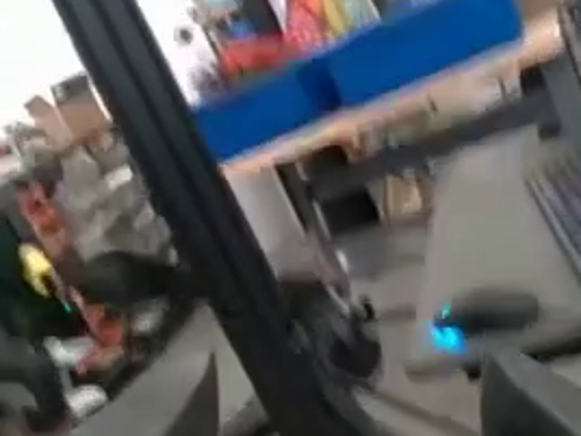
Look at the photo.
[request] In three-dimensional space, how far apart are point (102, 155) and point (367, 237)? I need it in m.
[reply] 1.67 m.
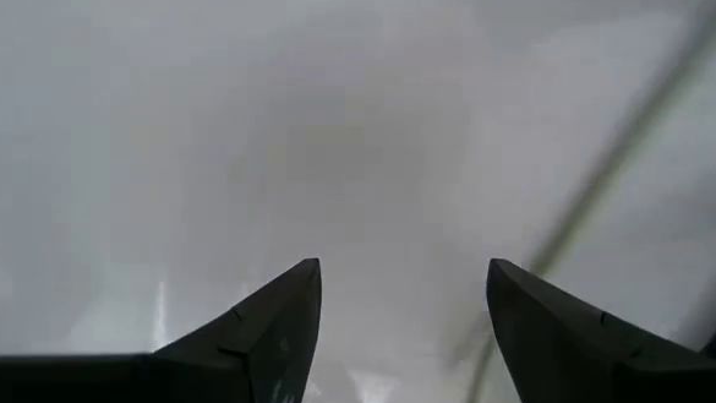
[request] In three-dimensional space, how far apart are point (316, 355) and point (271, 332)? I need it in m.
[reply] 0.13 m.
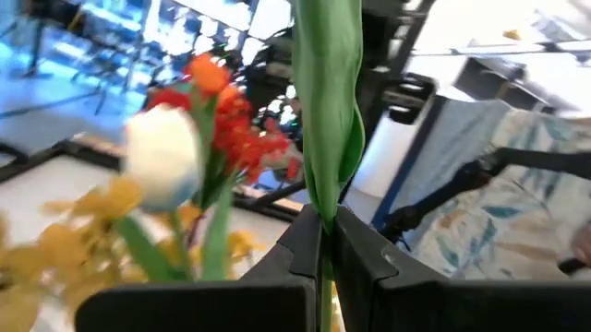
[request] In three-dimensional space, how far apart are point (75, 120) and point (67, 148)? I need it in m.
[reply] 2.56 m.
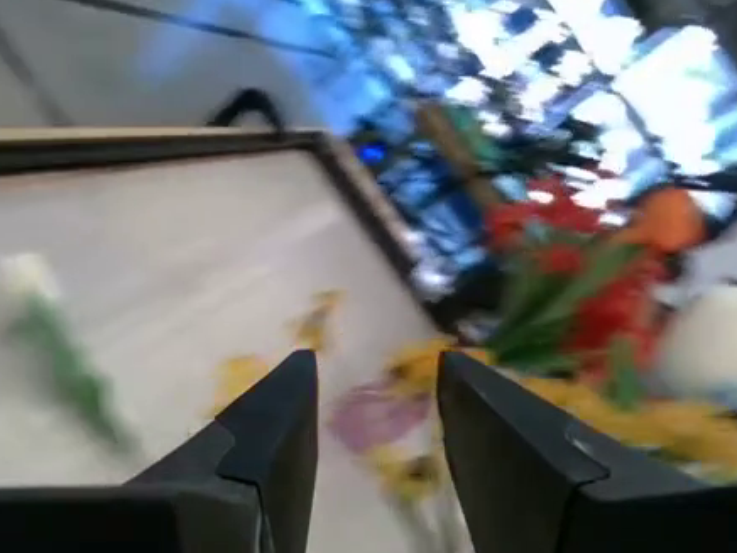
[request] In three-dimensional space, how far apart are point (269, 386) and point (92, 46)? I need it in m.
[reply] 2.15 m.
